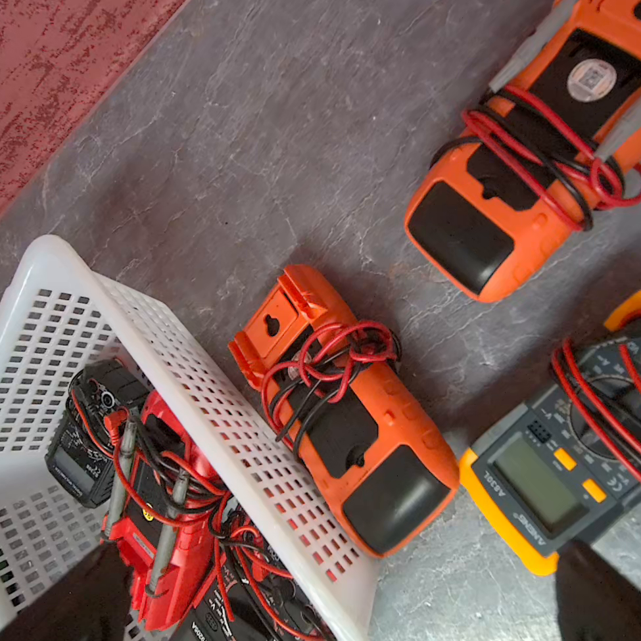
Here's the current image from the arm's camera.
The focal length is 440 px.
**Question:** hmm, the white basket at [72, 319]... left of my hand or right?
**Answer:** Left

**Question:** is the gripper right of the yellow multimeter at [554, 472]
**Answer:** No

**Question:** Looking at this photo, what's the depth of the white basket?
**Answer:** 36.5cm

